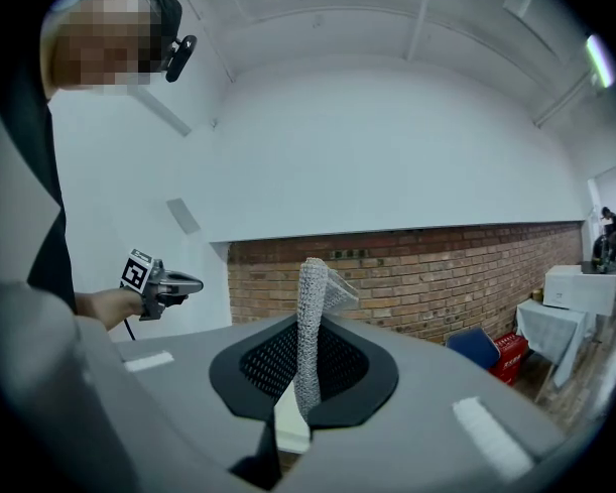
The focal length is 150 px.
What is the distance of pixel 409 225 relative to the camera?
0.653 m

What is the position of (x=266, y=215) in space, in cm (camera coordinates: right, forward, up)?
(-22.0, 78.0, 16.5)

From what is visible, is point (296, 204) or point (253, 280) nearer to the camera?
point (296, 204)

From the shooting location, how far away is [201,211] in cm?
78.3

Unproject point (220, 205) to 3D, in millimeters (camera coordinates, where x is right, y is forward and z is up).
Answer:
(-539, 838, 250)

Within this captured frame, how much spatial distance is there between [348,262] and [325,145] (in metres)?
0.673

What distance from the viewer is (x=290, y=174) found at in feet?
2.512

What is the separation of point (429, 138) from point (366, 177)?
1.734 feet

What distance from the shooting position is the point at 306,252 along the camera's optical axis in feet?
2.910

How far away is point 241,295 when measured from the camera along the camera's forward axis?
0.945 metres

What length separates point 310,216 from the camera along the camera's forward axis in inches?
29.12

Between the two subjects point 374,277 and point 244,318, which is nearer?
point 374,277

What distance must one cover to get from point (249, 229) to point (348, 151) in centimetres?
68.3

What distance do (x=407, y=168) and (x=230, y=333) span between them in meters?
0.938

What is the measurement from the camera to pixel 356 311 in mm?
816

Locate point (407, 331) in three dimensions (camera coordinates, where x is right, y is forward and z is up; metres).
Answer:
(0.596, 0.751, -0.516)

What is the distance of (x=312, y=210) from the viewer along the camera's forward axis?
0.739 m

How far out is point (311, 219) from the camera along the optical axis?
2.422 ft

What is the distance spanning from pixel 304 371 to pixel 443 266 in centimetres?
104.6

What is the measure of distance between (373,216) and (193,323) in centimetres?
109.8

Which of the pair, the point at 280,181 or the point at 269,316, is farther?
the point at 269,316
